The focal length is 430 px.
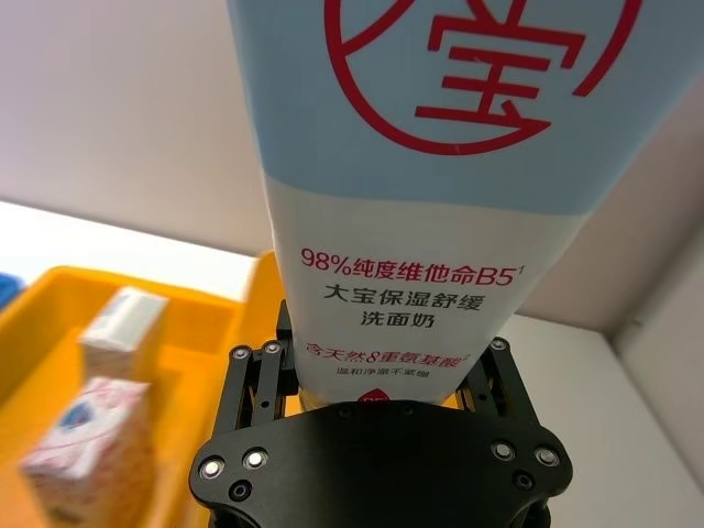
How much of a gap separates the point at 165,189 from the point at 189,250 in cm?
7.8

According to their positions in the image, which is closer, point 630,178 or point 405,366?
point 405,366

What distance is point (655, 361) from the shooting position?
0.52 m

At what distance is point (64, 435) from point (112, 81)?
1.182 ft

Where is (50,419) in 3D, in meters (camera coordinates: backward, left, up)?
(-0.322, 0.229, -0.118)

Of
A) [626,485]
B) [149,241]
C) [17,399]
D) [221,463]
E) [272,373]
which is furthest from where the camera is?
[149,241]

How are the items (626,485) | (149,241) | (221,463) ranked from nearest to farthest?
(221,463) < (626,485) < (149,241)

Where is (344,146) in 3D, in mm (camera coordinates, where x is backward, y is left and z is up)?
(-66, 1, 18)

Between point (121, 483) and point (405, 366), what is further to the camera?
point (121, 483)

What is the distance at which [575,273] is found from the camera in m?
0.52

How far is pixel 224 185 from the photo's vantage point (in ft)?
1.62

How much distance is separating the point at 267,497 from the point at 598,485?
0.42 m

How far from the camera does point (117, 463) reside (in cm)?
22.5

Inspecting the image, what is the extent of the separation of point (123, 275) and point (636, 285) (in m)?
0.56

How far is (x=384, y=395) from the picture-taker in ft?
0.41

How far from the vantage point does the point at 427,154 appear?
0.07 metres

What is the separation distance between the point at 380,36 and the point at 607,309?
23.26 inches

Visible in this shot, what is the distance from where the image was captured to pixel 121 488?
240 mm

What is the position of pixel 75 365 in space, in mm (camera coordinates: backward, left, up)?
(-361, 235, -87)

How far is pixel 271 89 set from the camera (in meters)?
0.06

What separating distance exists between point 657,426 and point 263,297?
1.498ft

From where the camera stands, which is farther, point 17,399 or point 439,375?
point 17,399

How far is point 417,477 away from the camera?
99 mm
